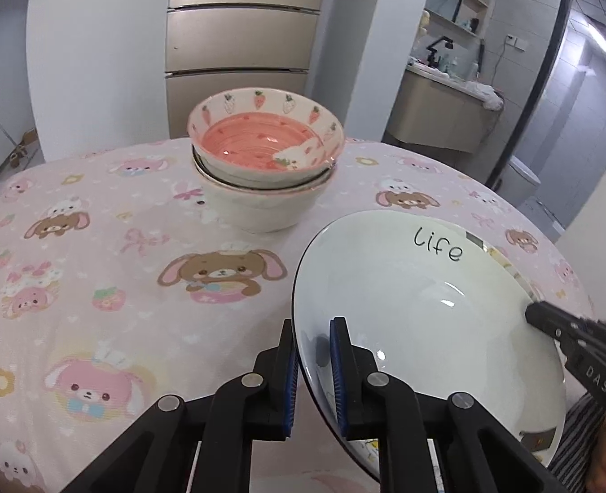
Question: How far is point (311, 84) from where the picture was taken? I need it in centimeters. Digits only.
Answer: 140.2

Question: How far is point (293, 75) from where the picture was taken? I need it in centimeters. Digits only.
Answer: 87.8

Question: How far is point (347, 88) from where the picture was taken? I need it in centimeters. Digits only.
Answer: 110.5

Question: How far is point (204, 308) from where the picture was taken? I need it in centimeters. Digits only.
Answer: 17.9

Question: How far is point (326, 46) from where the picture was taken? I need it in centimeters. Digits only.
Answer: 119.6

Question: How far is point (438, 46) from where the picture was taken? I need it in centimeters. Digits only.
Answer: 122.4

